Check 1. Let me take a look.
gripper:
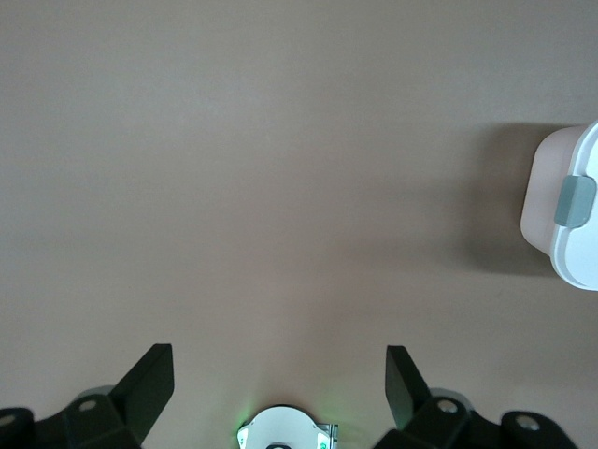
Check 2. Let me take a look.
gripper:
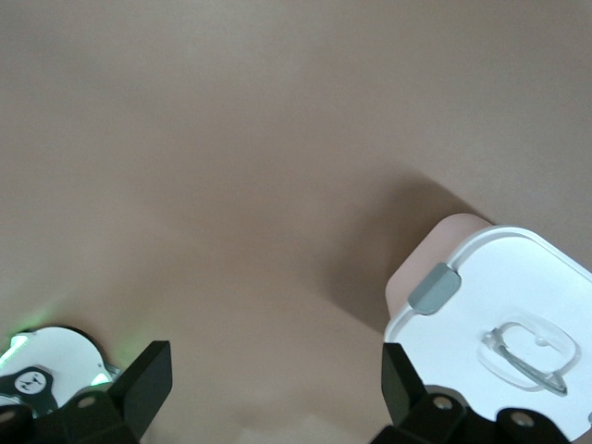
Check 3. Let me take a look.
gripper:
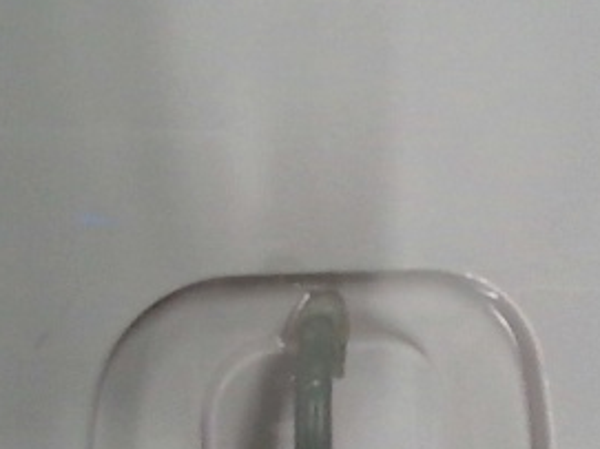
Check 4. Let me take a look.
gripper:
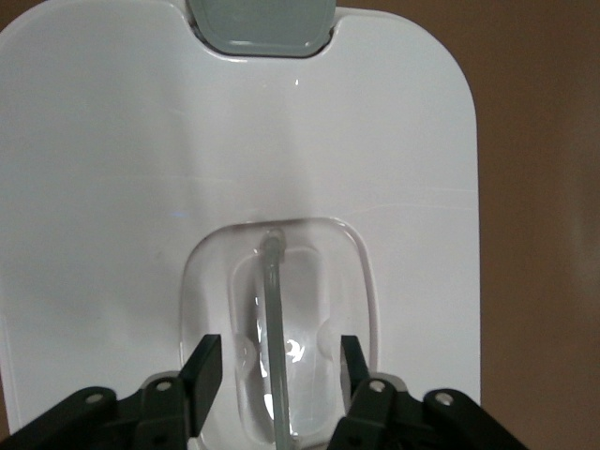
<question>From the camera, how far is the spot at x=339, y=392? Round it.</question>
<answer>7 in</answer>
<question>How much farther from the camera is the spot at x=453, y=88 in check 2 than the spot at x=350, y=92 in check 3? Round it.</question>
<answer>12 in</answer>
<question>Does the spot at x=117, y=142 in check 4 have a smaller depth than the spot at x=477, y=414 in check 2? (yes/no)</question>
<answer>no</answer>
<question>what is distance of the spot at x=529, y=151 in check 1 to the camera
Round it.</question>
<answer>23 in</answer>
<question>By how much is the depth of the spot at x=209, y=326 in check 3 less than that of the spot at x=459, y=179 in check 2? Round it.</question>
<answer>14 in</answer>
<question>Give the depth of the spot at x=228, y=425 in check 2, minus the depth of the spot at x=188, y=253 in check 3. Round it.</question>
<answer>22 in</answer>
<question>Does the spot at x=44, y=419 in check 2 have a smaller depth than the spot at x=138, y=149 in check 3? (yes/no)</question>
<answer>yes</answer>
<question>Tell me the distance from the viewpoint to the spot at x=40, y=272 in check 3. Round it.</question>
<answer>7 in</answer>
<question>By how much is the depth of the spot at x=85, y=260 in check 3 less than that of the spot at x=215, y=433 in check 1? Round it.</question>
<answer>23 in</answer>
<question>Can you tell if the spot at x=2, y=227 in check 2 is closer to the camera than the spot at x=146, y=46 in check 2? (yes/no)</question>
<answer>no</answer>
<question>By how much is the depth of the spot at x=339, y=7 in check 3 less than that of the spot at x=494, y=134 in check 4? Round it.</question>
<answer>8 in</answer>
